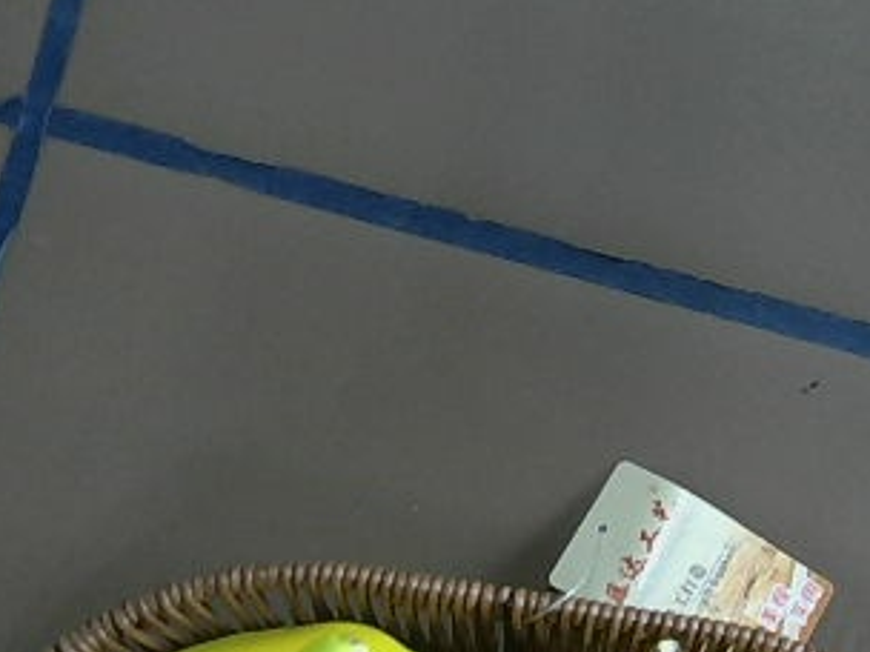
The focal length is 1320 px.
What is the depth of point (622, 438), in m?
0.385
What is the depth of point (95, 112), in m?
0.392
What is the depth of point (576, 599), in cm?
33.9
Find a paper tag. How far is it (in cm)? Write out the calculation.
Position in the image: (653, 550)
Endpoints: (584, 521), (807, 632)
Size in the image = √((807 - 584)² + (632 - 521)²) = 249 px
True size ≈ 7.1 cm
Depth = focal length × true size / size in the image = 1320 × 7.1 / 249 = 37.6 cm
